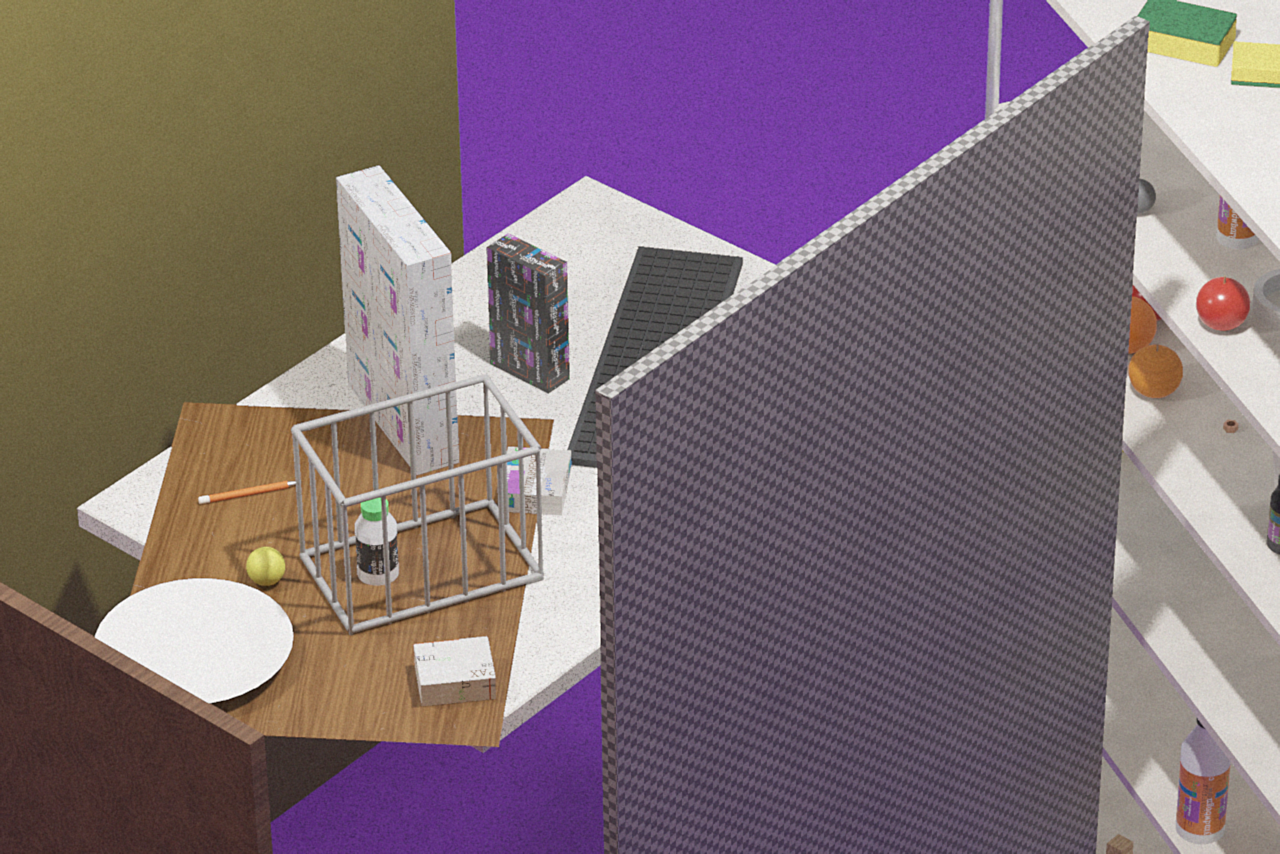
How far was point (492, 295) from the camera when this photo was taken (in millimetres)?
5519

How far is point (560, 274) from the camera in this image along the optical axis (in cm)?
545.8

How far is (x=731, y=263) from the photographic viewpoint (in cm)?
571.9

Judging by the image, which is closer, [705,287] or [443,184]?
[705,287]

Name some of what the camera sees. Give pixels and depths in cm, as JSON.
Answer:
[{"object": "plate", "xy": [202, 635], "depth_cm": 517.8}, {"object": "box", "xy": [528, 312], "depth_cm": 548.8}]

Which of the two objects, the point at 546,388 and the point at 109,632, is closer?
the point at 109,632

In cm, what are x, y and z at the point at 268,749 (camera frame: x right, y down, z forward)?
(-49.1, 42.6, 625.6)

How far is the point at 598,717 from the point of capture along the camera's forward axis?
21.313ft

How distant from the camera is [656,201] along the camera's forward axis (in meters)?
7.51

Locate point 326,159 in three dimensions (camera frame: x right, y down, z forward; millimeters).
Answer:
(-388, -331, 5855)

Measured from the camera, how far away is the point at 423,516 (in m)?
5.13

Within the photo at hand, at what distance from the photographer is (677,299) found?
5.66m

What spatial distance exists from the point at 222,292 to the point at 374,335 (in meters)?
0.44

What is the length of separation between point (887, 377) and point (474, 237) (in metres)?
2.48

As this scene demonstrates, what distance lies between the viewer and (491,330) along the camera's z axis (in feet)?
18.21

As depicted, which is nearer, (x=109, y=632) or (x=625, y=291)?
(x=109, y=632)

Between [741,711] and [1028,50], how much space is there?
9.856 feet

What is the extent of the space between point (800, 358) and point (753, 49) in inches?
120.40
